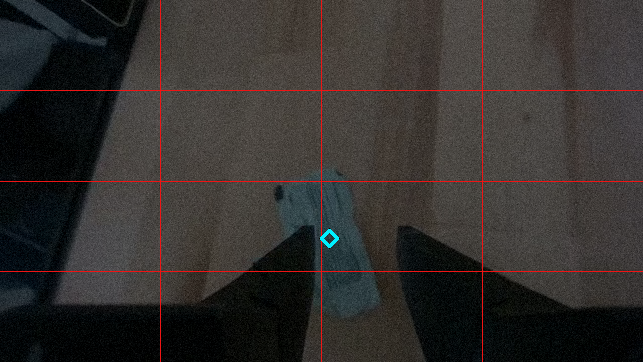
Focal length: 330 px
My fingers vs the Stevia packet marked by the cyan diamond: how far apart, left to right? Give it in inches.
left by 0.3

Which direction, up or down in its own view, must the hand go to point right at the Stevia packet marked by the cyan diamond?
down

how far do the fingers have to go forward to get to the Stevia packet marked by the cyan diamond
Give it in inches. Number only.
0.7

